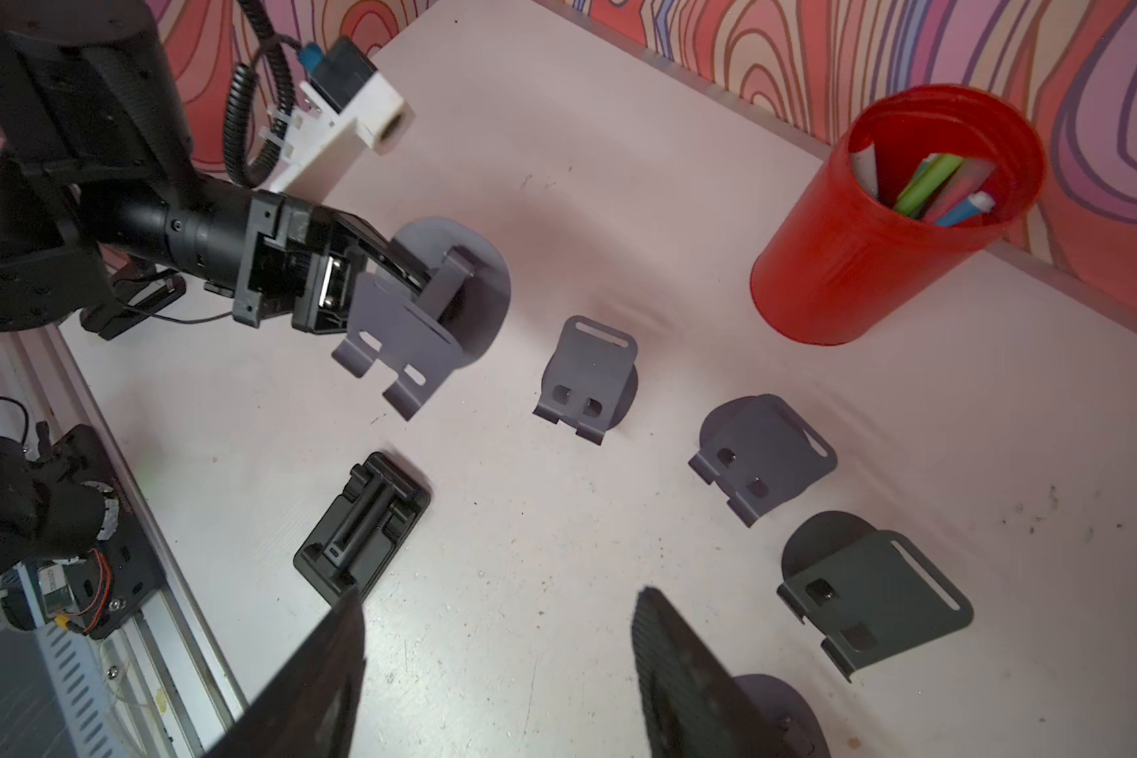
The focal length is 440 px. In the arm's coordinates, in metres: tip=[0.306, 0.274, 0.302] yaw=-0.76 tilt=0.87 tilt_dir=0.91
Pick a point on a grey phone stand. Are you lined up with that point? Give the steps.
Grey phone stand: pixel (404, 334)
Where the gripper would land if lowered vertically: (546, 579)
Error right in the picture ≈ -0.066 m
Error up in the picture ≈ 0.113 m
Picture right, in the arm's axes = (cos(yaw), sin(yaw)) = (cos(-0.76), sin(-0.76)) = (0.725, -0.689)
Picture up, in the arm's axes = (-sin(yaw), cos(yaw)) = (0.689, 0.725)
Move = error right × picture right + error up × picture up = -0.066 × (0.725, -0.689) + 0.113 × (0.689, 0.725) = (0.030, 0.127) m
New position = tip + move = (0.306, 0.274) + (0.030, 0.127) = (0.336, 0.401) m
Length of the move = √(0.030² + 0.127²) = 0.130 m
Lined up (within 0.02 m)? 0.130 ≥ 0.02, so no
